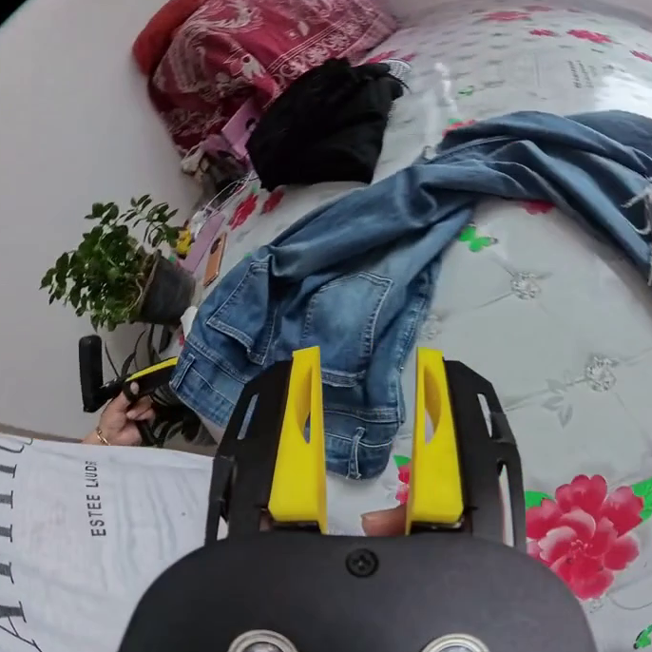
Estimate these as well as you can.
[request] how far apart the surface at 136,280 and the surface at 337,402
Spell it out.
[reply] sixty-one centimetres
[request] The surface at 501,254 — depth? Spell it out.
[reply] twenty-two centimetres
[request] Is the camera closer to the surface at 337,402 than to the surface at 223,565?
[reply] no
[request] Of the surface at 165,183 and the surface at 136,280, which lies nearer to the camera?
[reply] the surface at 136,280
